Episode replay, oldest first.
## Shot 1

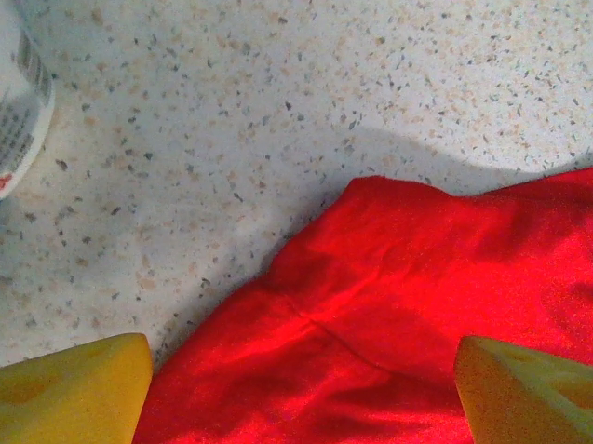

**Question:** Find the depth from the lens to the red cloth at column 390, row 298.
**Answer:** 13.3 centimetres

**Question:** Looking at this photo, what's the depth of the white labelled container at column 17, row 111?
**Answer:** 10.3 centimetres

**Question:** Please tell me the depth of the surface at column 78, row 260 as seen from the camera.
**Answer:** 11.4 centimetres

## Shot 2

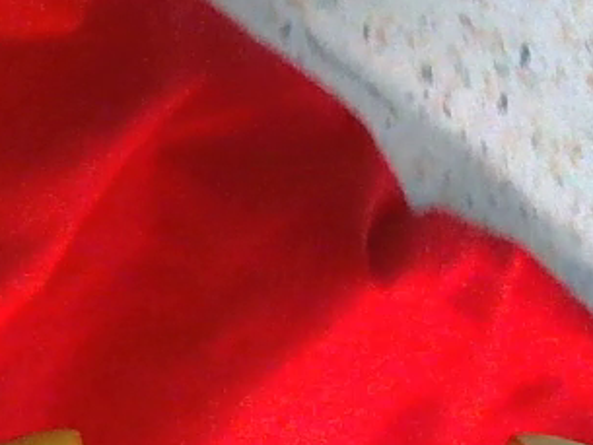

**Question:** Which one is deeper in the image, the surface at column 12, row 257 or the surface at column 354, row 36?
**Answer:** The surface at column 354, row 36

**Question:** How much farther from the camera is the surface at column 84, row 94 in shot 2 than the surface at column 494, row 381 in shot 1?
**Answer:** 2.8 centimetres

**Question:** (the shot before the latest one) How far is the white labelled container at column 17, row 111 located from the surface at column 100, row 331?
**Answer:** 7.0 centimetres

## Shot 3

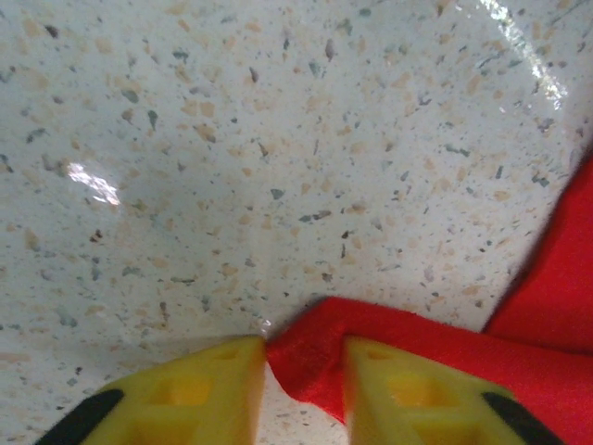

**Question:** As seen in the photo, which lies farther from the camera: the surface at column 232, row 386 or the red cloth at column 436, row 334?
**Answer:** The red cloth at column 436, row 334

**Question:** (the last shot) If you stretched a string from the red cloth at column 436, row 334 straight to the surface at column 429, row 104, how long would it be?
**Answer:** 5.6 centimetres

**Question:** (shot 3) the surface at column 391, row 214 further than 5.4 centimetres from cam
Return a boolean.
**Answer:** True

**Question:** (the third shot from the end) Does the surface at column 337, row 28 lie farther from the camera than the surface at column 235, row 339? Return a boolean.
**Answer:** True

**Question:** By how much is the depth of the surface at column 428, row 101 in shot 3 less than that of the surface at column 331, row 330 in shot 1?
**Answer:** 5.6 centimetres

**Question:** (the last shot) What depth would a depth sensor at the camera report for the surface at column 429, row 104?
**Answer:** 7.5 centimetres

